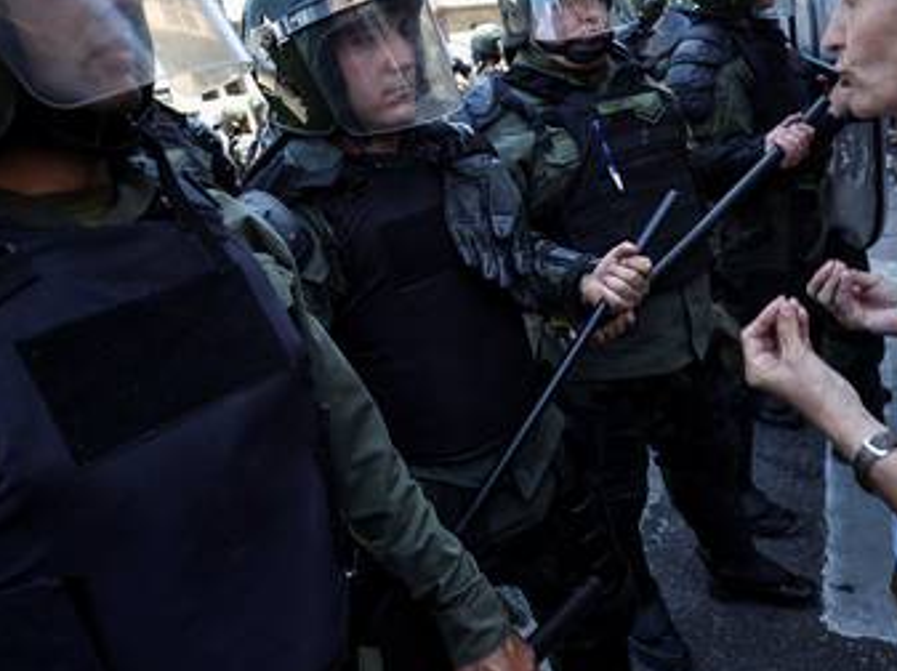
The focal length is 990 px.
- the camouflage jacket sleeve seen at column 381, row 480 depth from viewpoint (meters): 1.051
